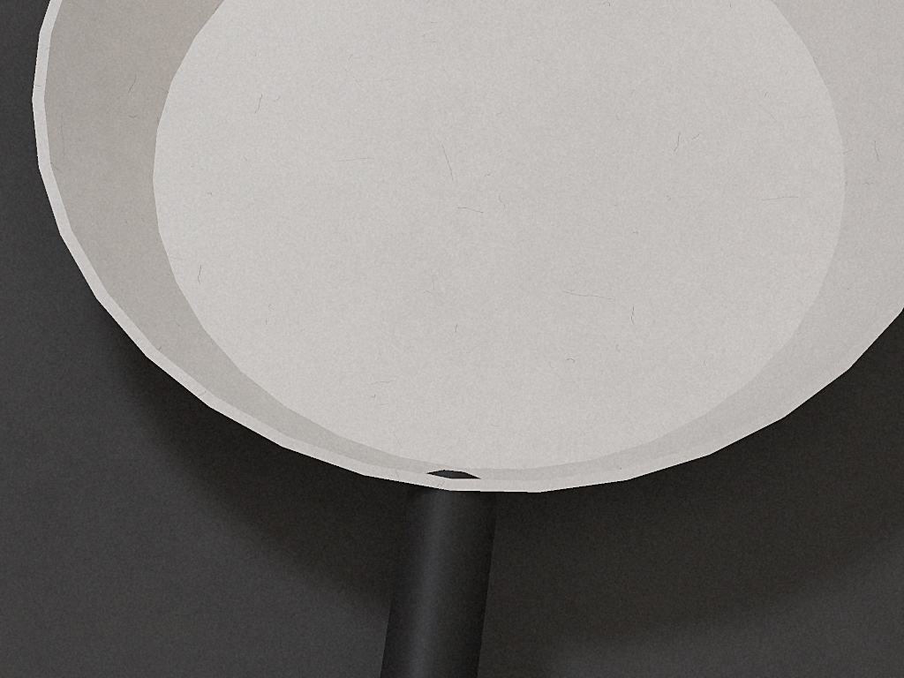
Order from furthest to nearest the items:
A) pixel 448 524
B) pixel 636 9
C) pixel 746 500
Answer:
pixel 636 9 > pixel 746 500 > pixel 448 524

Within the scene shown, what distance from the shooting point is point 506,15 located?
2.590ft

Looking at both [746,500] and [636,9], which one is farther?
[636,9]

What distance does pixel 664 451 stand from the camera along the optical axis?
2.256 ft

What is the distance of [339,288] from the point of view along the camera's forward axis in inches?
29.37

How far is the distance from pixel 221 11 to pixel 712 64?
0.449 feet

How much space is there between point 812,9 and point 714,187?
0.200 feet

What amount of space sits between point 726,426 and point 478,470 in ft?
0.214

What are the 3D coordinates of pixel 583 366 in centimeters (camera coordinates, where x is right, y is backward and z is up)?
(3.4, -73.4, -0.7)

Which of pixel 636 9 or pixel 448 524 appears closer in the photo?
pixel 448 524

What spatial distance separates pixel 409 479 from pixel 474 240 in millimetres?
102

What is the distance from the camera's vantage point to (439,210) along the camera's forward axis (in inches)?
29.84

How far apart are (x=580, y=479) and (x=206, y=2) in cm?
19.7

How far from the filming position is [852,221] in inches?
29.55

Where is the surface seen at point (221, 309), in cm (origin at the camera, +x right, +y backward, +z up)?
(-6.0, -74.3, 0.8)

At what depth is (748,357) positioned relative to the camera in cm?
73.6

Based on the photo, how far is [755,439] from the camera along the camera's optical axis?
2.390ft

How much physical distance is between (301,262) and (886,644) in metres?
0.182

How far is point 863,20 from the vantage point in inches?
30.14

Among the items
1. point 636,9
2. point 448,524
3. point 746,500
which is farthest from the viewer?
point 636,9

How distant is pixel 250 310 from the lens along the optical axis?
2.437ft

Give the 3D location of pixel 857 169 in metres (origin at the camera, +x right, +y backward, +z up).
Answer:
(0.108, -0.758, 0.045)

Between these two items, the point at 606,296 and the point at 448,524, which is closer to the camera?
the point at 448,524
